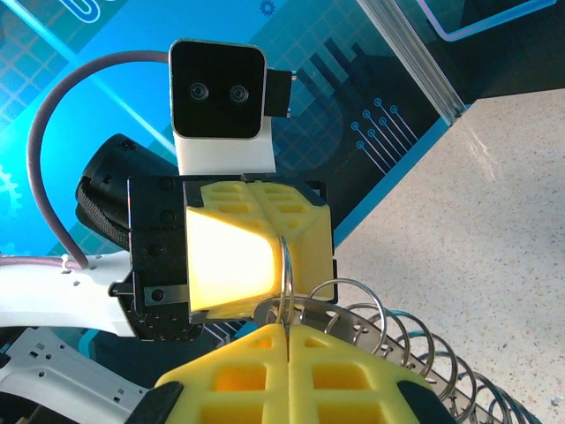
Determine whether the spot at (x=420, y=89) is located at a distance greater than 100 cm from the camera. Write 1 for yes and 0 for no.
0
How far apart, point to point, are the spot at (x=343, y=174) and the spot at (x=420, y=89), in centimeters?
Roughly 26.1 cm.
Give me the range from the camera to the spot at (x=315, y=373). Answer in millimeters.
Roughly 68 mm from the viewpoint.
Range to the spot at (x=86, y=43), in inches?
Looks like 23.9 in.
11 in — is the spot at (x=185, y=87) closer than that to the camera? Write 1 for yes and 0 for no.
1
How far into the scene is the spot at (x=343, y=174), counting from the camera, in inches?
It's about 30.8 in away.
